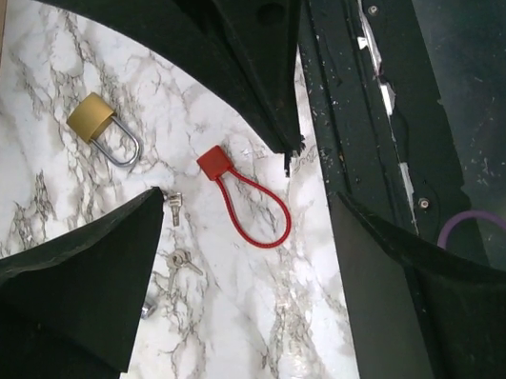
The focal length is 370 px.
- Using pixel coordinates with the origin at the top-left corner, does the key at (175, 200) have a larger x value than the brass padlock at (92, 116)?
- yes
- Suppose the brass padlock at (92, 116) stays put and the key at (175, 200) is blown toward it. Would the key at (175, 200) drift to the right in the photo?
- no
